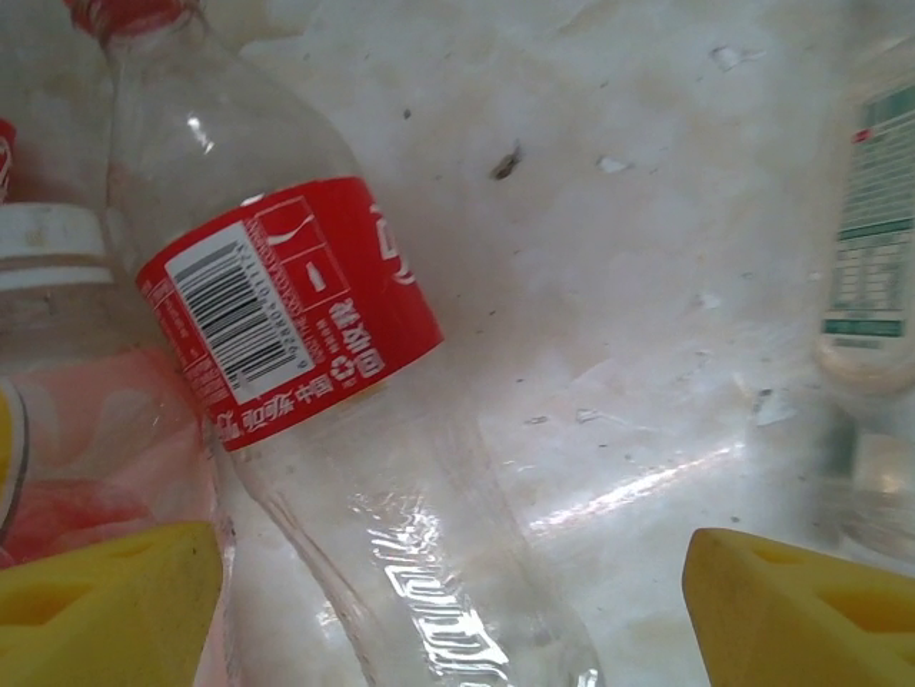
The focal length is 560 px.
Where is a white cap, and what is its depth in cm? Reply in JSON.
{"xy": [52, 244], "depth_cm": 13.0}
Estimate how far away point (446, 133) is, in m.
0.17
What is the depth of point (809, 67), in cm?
17.9
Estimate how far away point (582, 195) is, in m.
0.18
